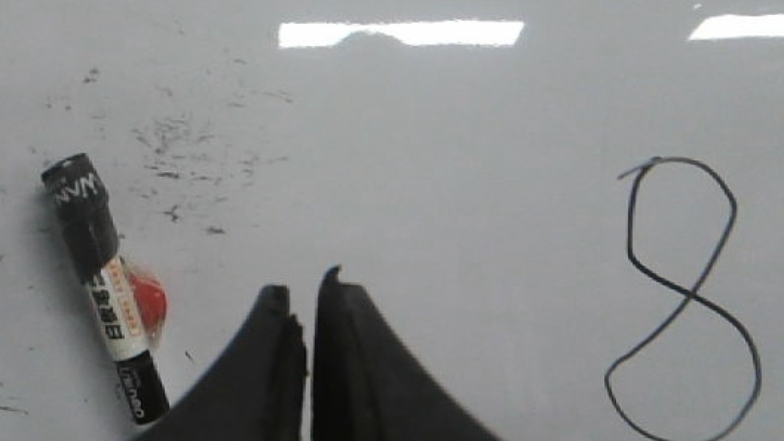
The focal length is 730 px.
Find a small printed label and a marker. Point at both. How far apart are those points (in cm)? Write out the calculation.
Small printed label: at (112, 293), depth ≈ 27.9 cm
Marker: at (72, 181), depth ≈ 27.1 cm
Gap in the image plane ≈ 4.5 cm
Depth gap = 27.9 − 27.1 = 0.8 cm
Total distance = √(gap in the image plane² + depth gap²) = √(4.5² + 0.8²) = 4.6 cm
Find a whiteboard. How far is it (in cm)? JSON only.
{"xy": [52, 3], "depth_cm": 28.6}
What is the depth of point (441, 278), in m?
0.321
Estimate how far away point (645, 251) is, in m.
0.331
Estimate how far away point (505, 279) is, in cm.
32.4
